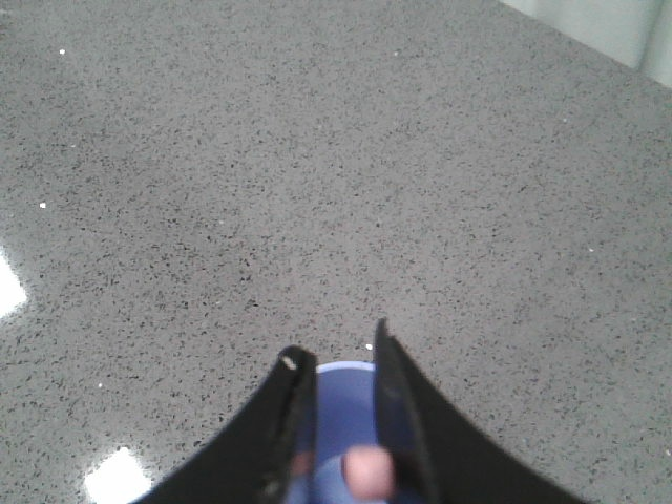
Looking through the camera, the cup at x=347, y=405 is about 23.6 centimetres away.
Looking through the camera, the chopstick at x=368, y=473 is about 10.7 centimetres away.
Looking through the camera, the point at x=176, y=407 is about 30.8 centimetres away.
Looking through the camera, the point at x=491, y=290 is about 35.0 centimetres away.
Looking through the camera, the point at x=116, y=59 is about 49.3 centimetres away.
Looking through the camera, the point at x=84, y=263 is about 36.5 centimetres away.
